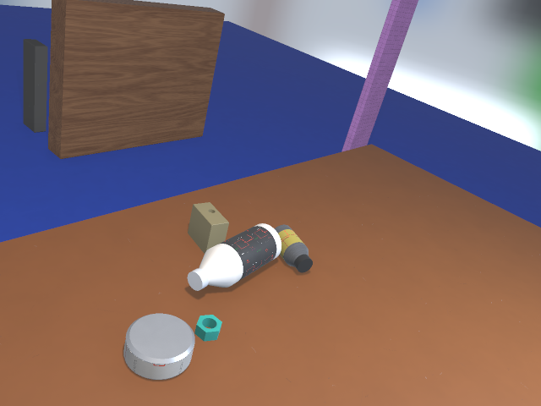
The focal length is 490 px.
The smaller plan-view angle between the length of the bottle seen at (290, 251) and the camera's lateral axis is 63°.
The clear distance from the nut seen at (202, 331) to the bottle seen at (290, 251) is 19.7 cm.
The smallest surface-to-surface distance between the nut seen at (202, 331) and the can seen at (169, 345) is 2.1 cm.
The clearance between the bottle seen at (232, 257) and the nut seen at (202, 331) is 4.4 cm.
